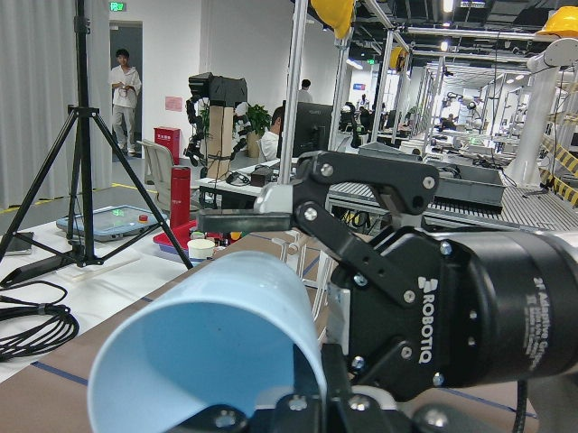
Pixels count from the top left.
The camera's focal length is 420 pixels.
lens-to-pixel x=539, y=121 distance: 2.55 m
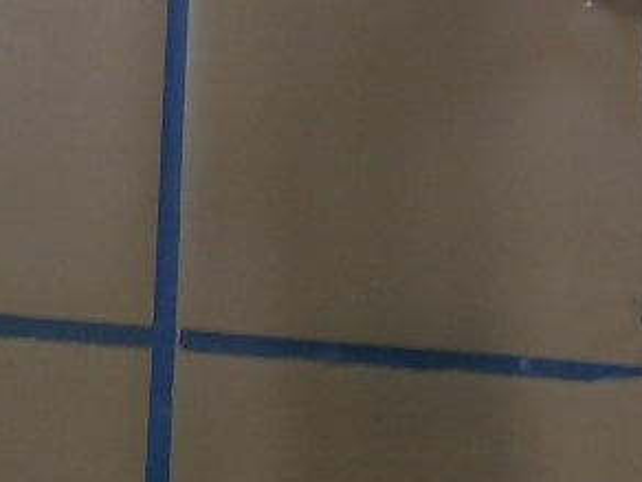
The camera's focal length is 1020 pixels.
lens-to-pixel x=100, y=95 distance: 0.46 m
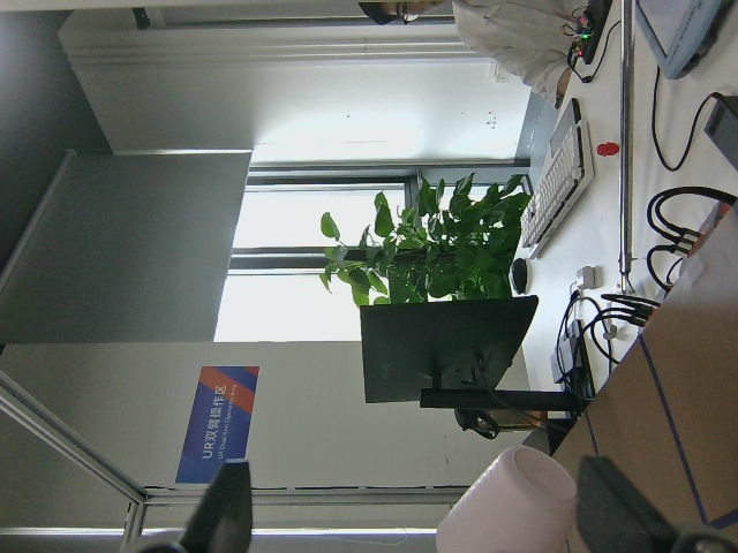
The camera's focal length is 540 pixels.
lens-to-pixel x=712, y=142 distance: 0.66 m
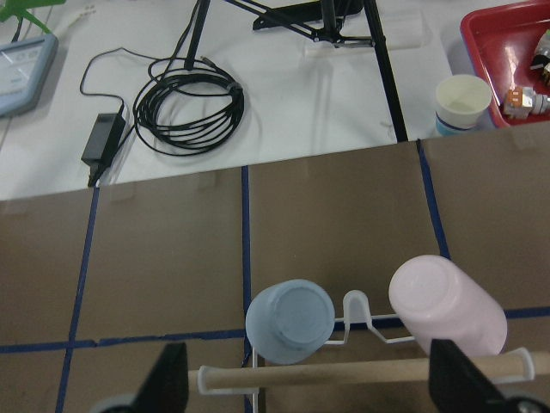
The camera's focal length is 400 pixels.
lens-to-pixel x=95, y=317 distance: 0.52 m
